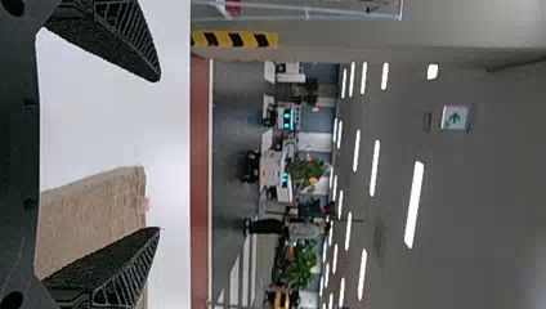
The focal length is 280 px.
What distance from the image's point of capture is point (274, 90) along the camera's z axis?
330.55 inches

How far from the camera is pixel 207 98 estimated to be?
300.4 cm

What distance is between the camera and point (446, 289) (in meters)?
3.05

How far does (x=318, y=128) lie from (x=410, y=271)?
266.92 inches

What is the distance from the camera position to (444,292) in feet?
10.13

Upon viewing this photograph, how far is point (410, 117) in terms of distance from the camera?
14.652 feet

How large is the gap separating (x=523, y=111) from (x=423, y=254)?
229.4cm

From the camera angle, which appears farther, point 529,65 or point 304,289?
point 304,289

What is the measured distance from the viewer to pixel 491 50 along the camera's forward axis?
1.89m

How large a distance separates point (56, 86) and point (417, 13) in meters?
2.14

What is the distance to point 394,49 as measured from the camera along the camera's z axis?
1996 millimetres

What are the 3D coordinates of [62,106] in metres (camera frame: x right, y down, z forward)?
(-0.210, -0.047, 0.275)

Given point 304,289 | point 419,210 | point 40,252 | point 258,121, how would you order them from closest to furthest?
point 40,252 → point 419,210 → point 258,121 → point 304,289

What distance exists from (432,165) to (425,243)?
1035mm

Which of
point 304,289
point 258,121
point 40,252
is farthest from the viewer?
point 304,289

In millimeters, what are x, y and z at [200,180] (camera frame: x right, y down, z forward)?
(-771, 292, 2953)

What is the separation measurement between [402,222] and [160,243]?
4.72 m

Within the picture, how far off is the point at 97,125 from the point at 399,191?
16.529ft

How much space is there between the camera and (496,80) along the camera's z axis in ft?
8.05

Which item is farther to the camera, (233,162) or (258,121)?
(258,121)

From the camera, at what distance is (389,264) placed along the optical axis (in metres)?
4.98

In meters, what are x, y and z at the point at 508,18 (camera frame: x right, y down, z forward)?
(1.507, -0.865, 1.774)
